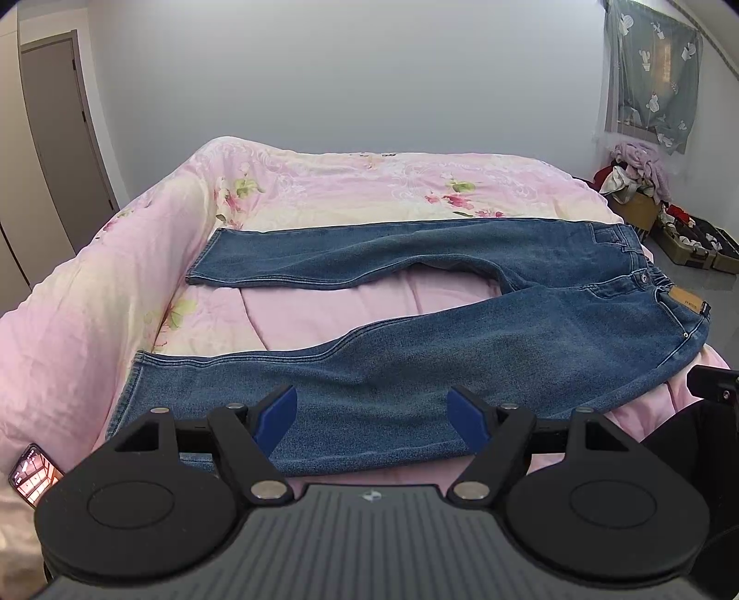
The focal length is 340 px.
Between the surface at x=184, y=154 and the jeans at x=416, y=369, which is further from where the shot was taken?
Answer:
the surface at x=184, y=154
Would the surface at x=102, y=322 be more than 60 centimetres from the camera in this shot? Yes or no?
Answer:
no
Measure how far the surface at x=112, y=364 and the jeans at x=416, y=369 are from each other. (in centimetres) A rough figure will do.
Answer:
about 41 centimetres
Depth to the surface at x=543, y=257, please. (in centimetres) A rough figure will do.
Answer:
about 58 centimetres
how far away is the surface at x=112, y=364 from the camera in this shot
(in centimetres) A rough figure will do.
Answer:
about 37 centimetres
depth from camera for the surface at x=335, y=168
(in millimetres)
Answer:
about 942 millimetres
